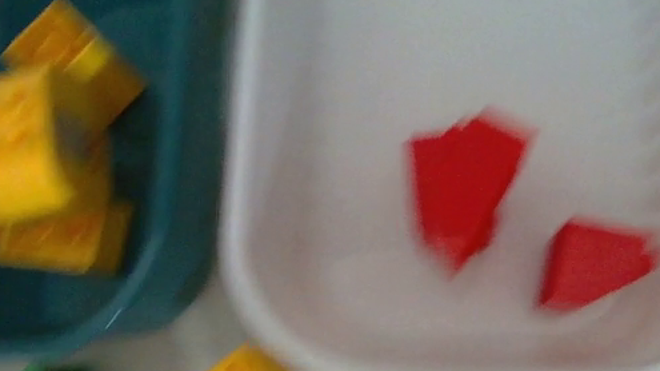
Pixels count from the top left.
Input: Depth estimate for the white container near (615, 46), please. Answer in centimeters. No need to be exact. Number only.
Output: 23
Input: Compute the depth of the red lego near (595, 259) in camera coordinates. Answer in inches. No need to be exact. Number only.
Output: 7
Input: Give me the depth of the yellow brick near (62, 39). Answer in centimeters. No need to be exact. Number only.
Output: 22
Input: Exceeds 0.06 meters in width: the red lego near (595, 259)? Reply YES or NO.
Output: NO
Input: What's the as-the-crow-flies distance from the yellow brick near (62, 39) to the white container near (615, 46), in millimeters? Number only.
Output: 240
